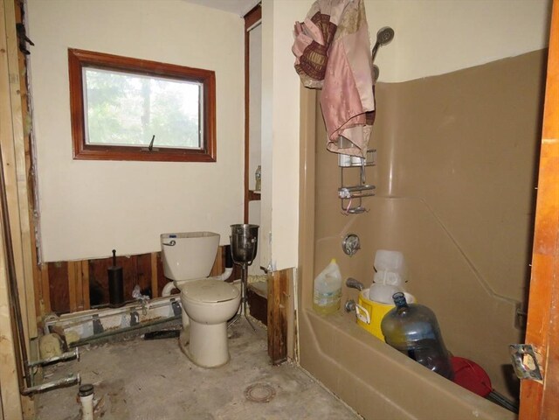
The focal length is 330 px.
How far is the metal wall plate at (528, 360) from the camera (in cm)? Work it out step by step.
Opposite edges: (526, 344), (526, 379)
True size ≈ 5.9 cm
Size in pixels = 379 - 344 = 35 px
Distance from the camera = focal length * true size / size in pixels = 330 * 5.9 / 35 = 55.6 cm
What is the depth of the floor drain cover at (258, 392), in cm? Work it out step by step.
Opposite edges: (244, 392), (276, 392)
True size ≈ 16.6 cm
Size in pixels = 276 - 244 = 32 px
Distance from the camera = focal length * true size / size in pixels = 330 * 16.6 / 32 = 171.2 cm
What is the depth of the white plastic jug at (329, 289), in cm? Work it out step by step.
Opposite edges: (333, 258), (330, 313)
True size ≈ 31.4 cm
Size in pixels = sqrt((333 - 330)^2 + (313 - 258)^2) = 55 px
Distance from the camera = focal length * true size / size in pixels = 330 * 31.4 / 55 = 188.4 cm
